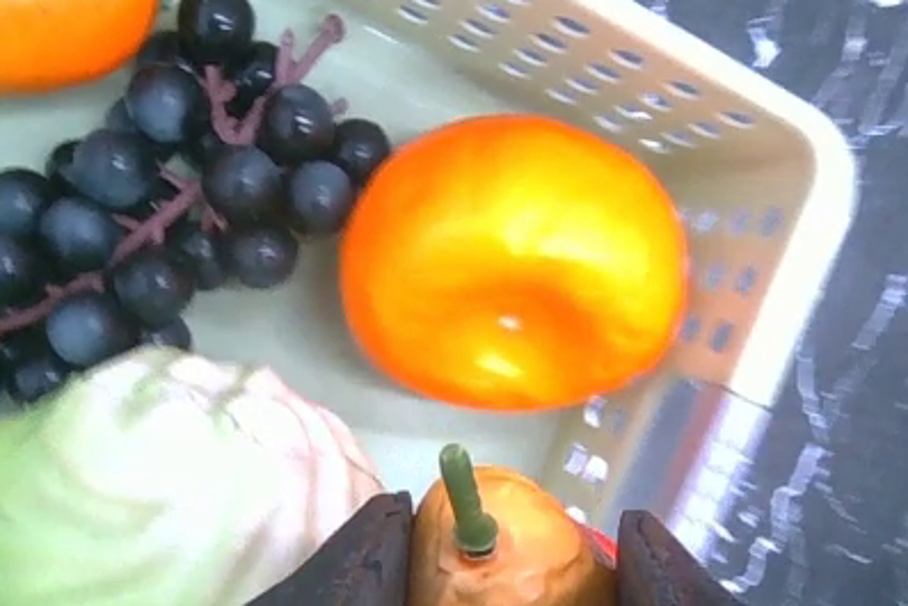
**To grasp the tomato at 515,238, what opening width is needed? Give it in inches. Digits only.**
3.2

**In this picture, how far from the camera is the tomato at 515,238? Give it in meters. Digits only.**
0.219

